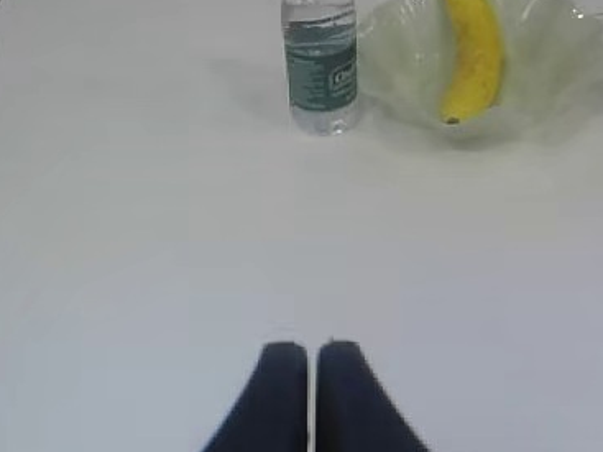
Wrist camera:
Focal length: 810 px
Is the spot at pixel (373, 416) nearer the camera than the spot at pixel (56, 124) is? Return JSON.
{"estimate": true}
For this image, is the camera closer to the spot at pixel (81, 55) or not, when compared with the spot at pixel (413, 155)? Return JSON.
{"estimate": false}
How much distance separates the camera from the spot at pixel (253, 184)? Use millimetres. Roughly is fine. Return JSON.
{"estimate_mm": 654}
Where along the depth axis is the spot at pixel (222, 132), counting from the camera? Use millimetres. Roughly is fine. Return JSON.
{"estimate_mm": 711}
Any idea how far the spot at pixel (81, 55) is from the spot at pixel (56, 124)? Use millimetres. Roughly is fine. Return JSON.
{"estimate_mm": 121}
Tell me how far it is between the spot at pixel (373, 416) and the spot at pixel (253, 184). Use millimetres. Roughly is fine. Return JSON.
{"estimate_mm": 563}
